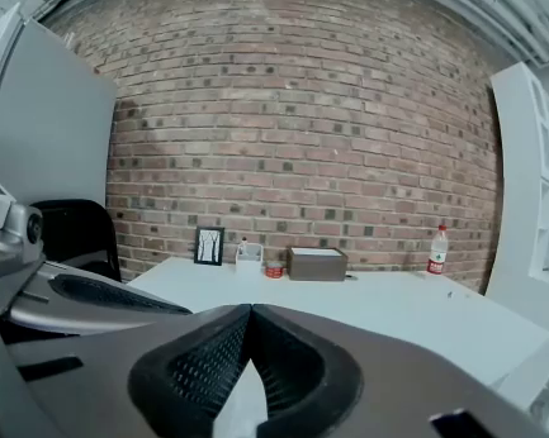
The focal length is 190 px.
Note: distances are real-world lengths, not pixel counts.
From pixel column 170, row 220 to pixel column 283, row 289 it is 20.6 inches.
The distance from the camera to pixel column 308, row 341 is 2.6 inches.
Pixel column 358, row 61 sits 26.7 inches from the camera.
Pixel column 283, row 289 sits 22.6 inches from the camera.
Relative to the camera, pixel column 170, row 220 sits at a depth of 28.5 inches.
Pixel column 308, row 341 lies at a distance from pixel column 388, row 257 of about 34.4 inches.
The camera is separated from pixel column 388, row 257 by 30.7 inches.
